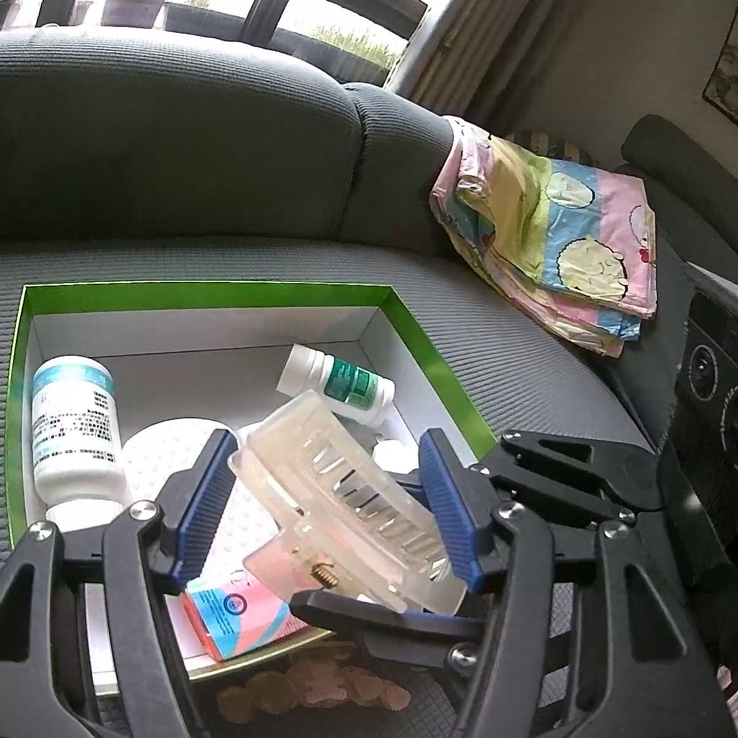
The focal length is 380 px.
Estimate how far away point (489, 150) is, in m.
0.599
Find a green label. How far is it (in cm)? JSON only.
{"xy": [351, 386], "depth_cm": 25.5}
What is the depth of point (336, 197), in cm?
48.4
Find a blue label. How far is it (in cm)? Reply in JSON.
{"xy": [66, 369], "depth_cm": 15.7}
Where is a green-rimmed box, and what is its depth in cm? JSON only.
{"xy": [185, 350], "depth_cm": 25.8}
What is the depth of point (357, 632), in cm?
7.7
